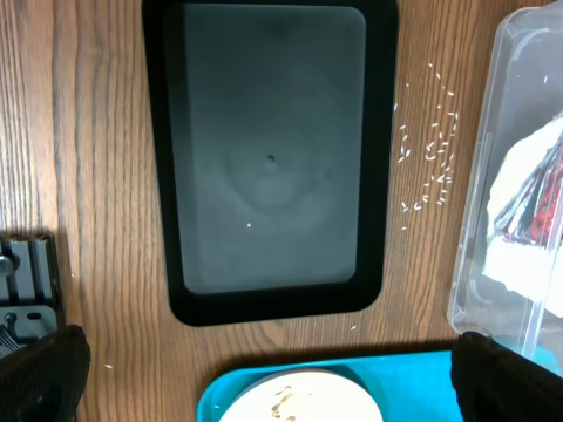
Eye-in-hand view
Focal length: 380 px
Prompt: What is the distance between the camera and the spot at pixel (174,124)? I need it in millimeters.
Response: 312 mm.

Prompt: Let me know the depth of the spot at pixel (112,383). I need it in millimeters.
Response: 363 mm.

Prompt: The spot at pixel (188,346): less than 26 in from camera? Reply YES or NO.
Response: YES.

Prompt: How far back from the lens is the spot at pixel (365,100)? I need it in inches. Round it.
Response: 13 in.

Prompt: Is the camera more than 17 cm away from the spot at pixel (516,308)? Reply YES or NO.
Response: YES.

